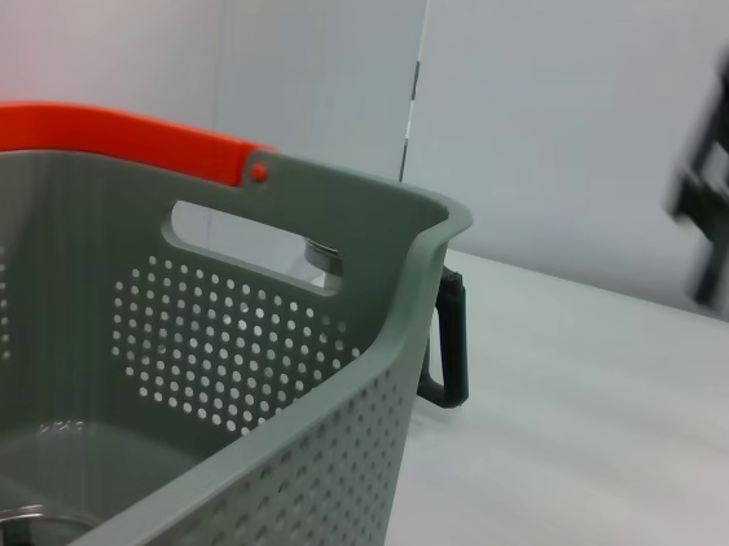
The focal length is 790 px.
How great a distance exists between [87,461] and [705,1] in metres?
0.691

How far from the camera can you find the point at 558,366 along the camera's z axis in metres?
0.649

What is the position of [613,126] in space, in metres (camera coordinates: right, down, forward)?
(0.260, -0.154, 0.836)

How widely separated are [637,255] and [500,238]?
0.150 metres

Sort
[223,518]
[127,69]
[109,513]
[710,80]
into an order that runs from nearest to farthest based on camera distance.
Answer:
[223,518] → [109,513] → [127,69] → [710,80]

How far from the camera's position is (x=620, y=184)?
84.9 centimetres

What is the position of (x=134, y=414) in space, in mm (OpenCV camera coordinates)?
(-133, 82, 456)

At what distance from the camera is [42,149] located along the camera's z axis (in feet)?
1.359

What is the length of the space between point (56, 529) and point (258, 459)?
24.4 centimetres

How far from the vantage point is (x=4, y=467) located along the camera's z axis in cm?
42.5

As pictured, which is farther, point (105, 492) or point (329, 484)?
point (105, 492)

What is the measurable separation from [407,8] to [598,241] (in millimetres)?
324

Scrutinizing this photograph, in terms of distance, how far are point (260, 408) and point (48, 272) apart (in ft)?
0.457

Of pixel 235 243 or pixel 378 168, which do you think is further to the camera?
pixel 378 168

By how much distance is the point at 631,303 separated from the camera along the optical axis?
2.679 ft

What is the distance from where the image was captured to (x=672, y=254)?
0.848 meters

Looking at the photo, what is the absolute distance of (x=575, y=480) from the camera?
49.3 centimetres

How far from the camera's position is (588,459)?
519 mm

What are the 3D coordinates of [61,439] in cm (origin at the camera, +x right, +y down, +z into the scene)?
(-17.4, 9.6, 45.3)

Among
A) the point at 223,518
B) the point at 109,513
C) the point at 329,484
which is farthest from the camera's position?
the point at 109,513

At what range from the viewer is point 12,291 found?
0.424m

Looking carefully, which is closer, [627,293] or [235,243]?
[235,243]

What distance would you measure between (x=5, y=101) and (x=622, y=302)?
0.615m
